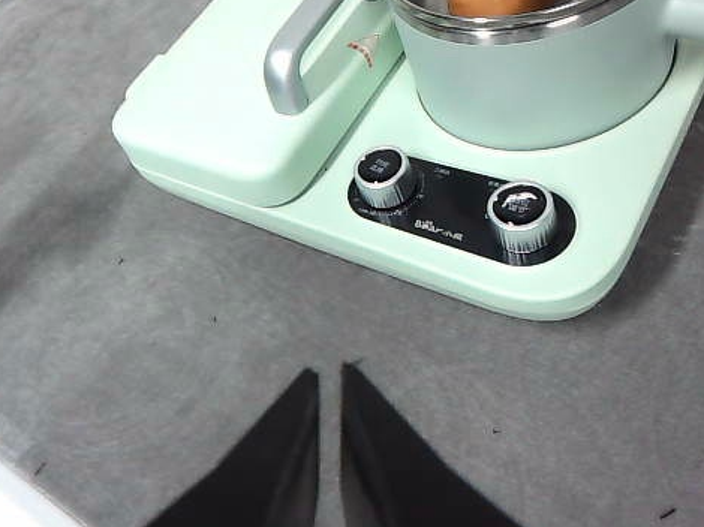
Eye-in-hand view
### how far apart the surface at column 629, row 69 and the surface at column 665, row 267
About 4.4 inches apart.

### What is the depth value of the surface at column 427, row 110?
That's 16.7 inches.

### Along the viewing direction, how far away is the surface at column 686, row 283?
Roughly 14.9 inches from the viewpoint.

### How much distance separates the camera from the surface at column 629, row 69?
Depth: 13.8 inches.

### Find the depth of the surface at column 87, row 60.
Roughly 27.0 inches from the viewpoint.

